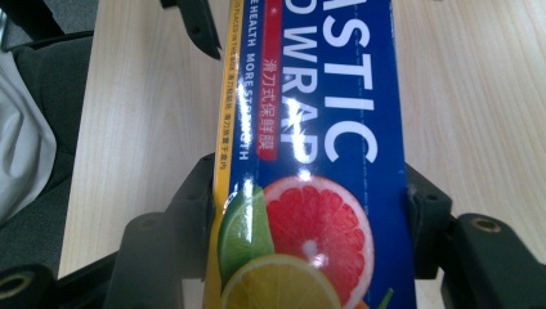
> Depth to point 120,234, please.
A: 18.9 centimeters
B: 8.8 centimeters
A
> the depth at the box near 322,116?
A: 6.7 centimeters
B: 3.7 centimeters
A
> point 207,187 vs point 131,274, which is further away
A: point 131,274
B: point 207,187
B
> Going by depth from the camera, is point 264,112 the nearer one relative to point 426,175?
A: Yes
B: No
A
